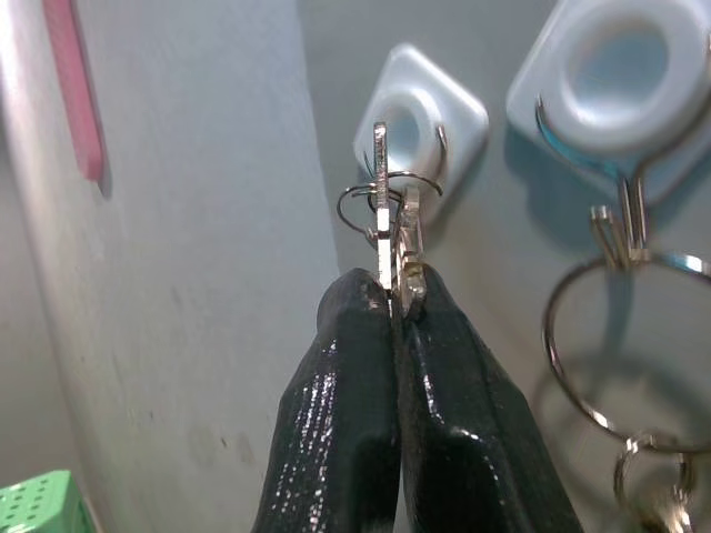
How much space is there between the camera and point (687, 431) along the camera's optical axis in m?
0.08

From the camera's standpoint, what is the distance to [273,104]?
0.19 metres

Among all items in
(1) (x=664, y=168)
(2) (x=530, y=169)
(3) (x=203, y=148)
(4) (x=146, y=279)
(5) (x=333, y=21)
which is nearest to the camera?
(1) (x=664, y=168)

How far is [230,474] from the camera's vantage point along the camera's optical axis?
33.2cm

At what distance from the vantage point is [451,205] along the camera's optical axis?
0.12m

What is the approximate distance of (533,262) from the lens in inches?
3.99

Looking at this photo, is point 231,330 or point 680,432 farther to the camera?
point 231,330

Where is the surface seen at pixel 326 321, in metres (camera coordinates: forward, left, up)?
(0.077, 0.005, -0.010)

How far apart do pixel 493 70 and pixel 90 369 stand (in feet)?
3.27

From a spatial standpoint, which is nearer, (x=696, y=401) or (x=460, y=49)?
(x=696, y=401)

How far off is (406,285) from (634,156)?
0.05m

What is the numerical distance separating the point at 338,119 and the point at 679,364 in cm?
12.0

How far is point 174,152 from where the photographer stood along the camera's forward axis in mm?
299

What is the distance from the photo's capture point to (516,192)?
103mm

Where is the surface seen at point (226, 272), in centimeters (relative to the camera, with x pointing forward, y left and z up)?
(26.2, 7.5, -0.6)

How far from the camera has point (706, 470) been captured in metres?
0.08

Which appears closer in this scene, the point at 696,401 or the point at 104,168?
the point at 696,401

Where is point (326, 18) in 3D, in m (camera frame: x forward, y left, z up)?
(0.152, 0.010, 0.083)

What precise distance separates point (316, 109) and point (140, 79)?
235 millimetres

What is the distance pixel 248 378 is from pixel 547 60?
0.756 feet

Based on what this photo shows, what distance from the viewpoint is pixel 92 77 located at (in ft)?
1.50

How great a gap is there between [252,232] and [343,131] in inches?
3.61

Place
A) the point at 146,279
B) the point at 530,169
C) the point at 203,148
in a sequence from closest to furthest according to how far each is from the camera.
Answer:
1. the point at 530,169
2. the point at 203,148
3. the point at 146,279
